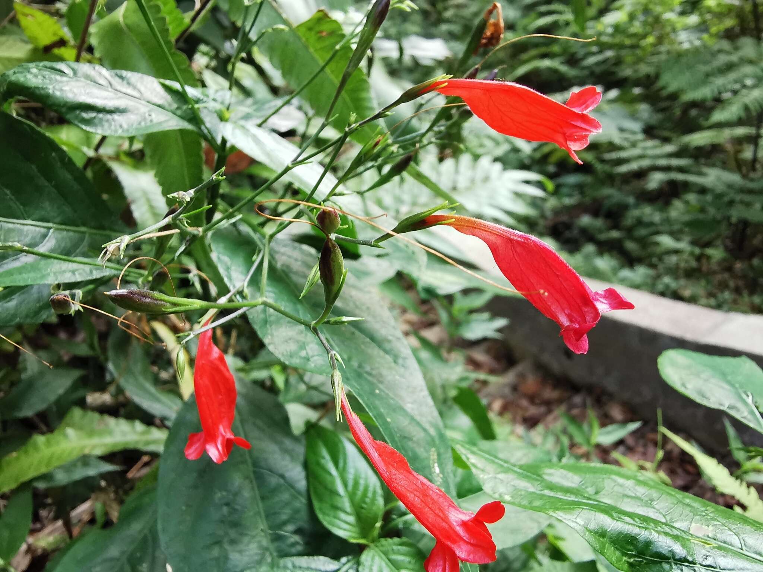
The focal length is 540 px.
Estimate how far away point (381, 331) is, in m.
0.14
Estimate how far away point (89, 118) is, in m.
0.12
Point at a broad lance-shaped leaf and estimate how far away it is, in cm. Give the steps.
Location: (352, 340)
Opposite edges: (227, 228), (453, 489)
Size in pixels = √((453 - 227)² + (489 - 228)²) = 345 px
Physical size ≈ 8.5 cm
Distance from the camera = focal length · physical size / size in pixels = 540 · 8.5 / 345 = 13.3 cm
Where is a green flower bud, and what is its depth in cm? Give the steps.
Location: (332, 271)
Opposite edges: (330, 239), (332, 303)
Size in pixels = √((332 - 330)² + (303 - 239)²) = 64 px
Physical size ≈ 1.3 cm
Distance from the camera = focal length · physical size / size in pixels = 540 · 1.3 / 64 = 11.0 cm
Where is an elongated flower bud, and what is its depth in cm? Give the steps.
Location: (149, 301)
Opposite edges: (106, 296), (197, 305)
Size in pixels = √((197 - 106)² + (305 - 296)²) = 91 px
Physical size ≈ 1.7 cm
Distance from the camera = focal length · physical size / size in pixels = 540 · 1.7 / 91 = 10.1 cm
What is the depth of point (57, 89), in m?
0.12
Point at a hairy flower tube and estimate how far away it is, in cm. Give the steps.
Location: (542, 278)
Opposite edges: (433, 214), (598, 320)
Size in pixels = √((598 - 433)² + (320 - 214)²) = 196 px
Physical size ≈ 4.2 cm
Distance from the camera = focal length · physical size / size in pixels = 540 · 4.2 / 196 = 11.6 cm
